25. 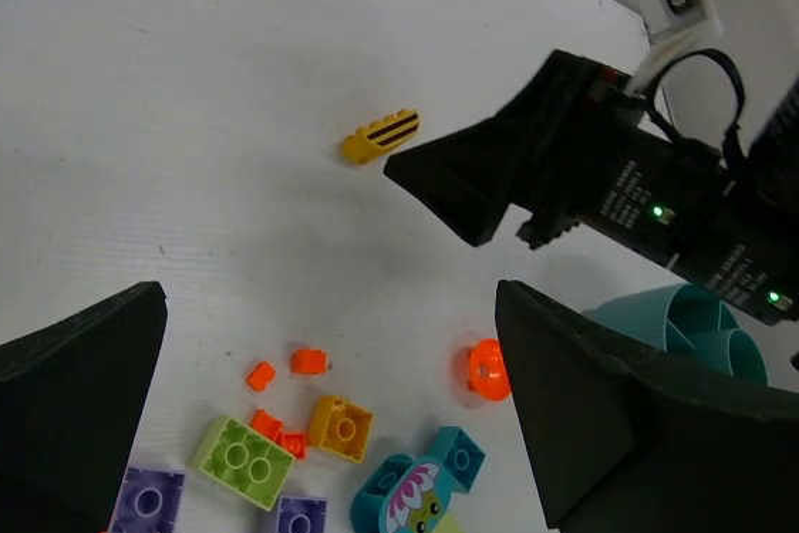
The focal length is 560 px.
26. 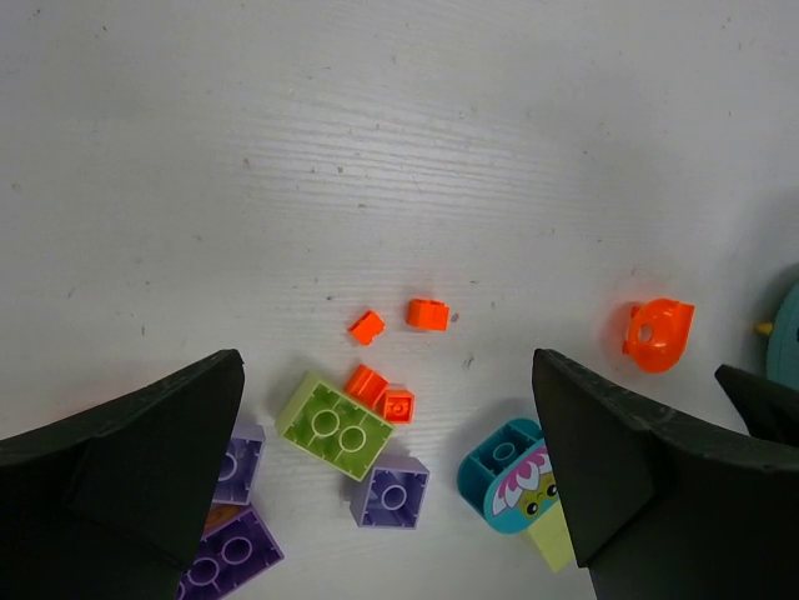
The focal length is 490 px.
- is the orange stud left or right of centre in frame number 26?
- right
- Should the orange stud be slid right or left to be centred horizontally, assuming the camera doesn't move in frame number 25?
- right
